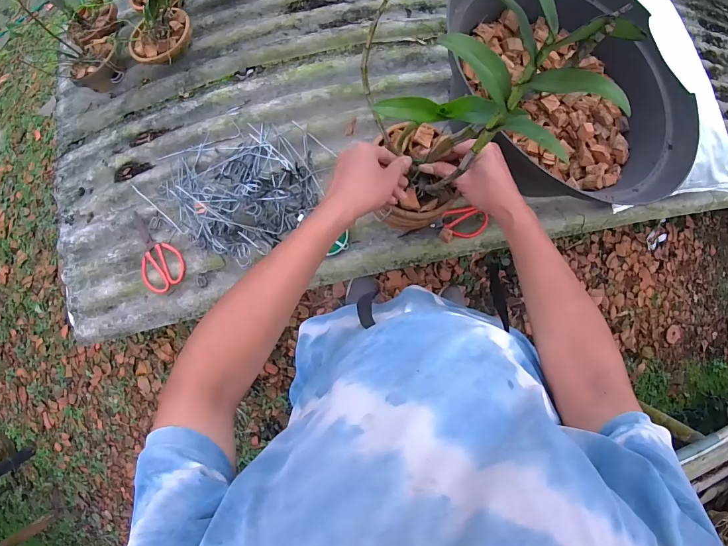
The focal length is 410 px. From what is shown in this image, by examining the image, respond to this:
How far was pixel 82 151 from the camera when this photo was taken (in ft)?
2.549

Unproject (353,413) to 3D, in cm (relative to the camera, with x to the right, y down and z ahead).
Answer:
(-0.8, 10.4, 29.2)

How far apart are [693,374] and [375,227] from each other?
1.592 metres

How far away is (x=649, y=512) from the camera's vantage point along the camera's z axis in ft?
0.604

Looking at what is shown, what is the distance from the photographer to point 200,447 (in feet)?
0.912

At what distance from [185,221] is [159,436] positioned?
58.2 cm

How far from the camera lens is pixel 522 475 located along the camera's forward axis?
0.211m

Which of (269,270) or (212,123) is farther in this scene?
(212,123)

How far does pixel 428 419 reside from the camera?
27.4 cm

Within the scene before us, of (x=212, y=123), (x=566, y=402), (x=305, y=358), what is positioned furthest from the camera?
(x=212, y=123)

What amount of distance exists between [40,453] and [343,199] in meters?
1.844

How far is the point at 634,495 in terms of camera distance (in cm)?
20.4

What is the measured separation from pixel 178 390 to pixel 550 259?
404mm

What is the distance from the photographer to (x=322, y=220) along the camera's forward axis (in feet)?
1.384

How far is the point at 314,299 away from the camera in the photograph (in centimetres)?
138.2

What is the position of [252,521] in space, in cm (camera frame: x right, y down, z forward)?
(-6.8, 15.0, 20.9)

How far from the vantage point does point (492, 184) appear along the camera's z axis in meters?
0.475

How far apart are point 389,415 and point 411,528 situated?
106 millimetres

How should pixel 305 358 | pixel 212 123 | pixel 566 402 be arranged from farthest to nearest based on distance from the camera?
pixel 212 123 > pixel 305 358 > pixel 566 402

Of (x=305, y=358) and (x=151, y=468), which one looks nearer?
(x=151, y=468)

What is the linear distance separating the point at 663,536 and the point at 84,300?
3.457 feet

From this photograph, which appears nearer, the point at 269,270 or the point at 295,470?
the point at 295,470

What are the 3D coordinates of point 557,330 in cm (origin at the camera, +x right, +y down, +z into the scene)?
(20.6, 5.6, 39.7)
